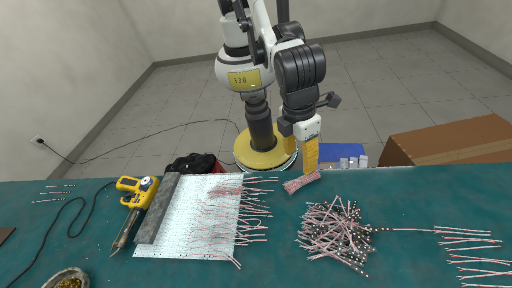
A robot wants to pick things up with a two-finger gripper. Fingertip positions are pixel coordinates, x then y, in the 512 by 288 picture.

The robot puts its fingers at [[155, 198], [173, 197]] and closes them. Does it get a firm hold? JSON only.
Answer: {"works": true}

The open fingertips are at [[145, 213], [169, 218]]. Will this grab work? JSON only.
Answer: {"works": true}

